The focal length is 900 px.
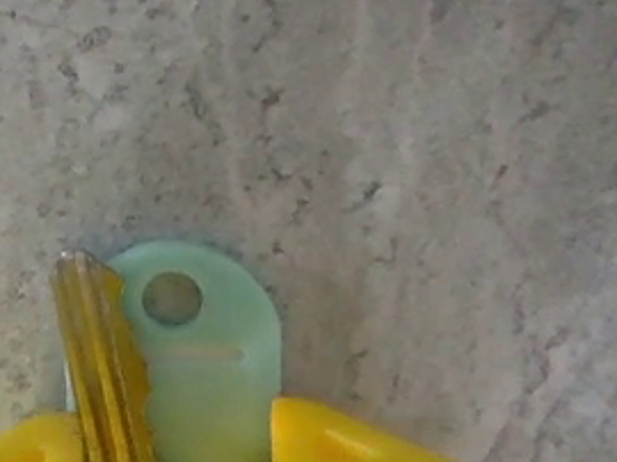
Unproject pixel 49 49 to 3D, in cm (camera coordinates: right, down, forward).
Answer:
(-2.5, -1.8, 8.3)

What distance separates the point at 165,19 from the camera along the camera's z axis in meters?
0.084

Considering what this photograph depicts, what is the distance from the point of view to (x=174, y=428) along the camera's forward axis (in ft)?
0.306

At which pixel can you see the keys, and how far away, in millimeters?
[106,405], 90 millimeters

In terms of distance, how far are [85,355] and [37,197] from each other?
0.017m

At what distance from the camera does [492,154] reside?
0.306ft

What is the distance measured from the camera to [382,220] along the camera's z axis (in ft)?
0.307

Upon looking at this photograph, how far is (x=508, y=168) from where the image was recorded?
94 millimetres

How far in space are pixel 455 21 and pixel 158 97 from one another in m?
0.030

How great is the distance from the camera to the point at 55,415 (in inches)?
3.51

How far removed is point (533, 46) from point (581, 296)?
0.027m

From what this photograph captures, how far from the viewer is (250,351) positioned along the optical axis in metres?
0.093

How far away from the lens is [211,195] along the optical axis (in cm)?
9.0

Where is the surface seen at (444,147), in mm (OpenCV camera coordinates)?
(13, -9, 92)
